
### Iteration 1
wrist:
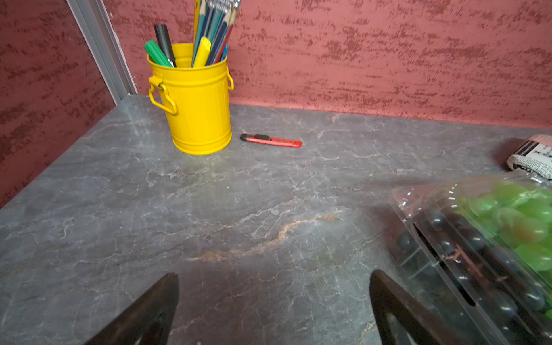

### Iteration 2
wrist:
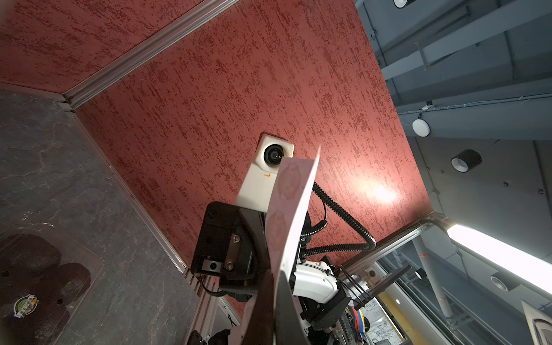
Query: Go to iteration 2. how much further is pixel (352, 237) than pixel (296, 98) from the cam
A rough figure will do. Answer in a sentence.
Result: Compared with pixel (296, 98), pixel (352, 237) is farther from the lens by 5 in.
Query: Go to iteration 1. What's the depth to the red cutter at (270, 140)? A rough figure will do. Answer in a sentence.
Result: By my estimate, the red cutter at (270, 140) is 13 in from the camera.
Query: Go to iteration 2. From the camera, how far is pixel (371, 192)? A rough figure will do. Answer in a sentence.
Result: Relative to the camera, pixel (371, 192) sits at a depth of 31 in.
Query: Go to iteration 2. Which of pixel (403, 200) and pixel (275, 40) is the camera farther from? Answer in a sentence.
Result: For pixel (403, 200) versus pixel (275, 40), the deeper object is pixel (403, 200).
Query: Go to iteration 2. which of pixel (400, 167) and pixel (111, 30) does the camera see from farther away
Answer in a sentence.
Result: When pixel (400, 167) and pixel (111, 30) are compared by camera distance, the farther is pixel (400, 167).
